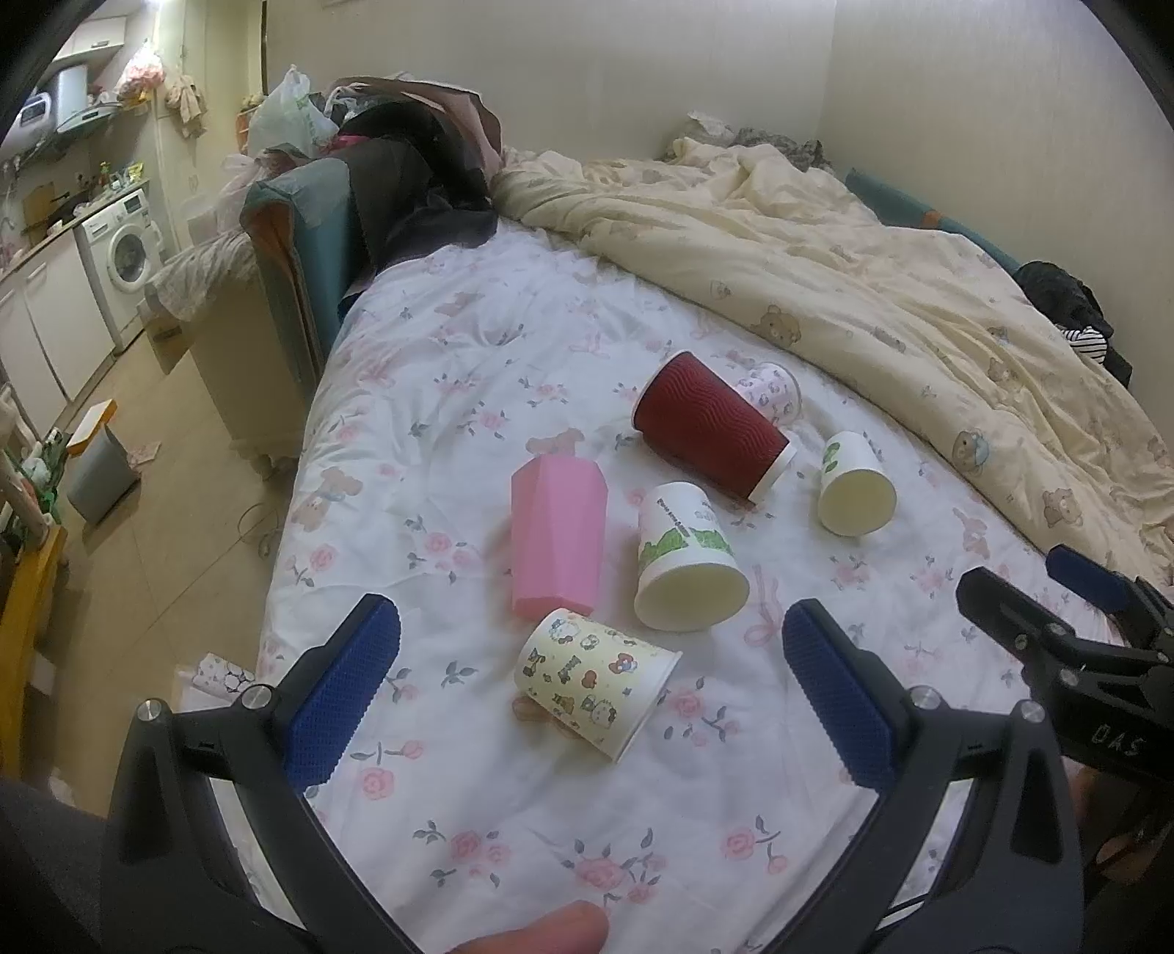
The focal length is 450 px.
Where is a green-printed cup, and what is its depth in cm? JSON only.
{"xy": [684, 559], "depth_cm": 24.5}
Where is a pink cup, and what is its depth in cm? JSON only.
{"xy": [557, 533], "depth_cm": 26.6}
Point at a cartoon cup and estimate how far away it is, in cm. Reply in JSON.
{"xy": [596, 678], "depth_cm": 20.0}
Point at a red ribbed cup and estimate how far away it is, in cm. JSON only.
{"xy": [709, 425], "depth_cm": 35.3}
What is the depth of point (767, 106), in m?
1.169
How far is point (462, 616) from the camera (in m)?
0.271
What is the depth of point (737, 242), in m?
0.589
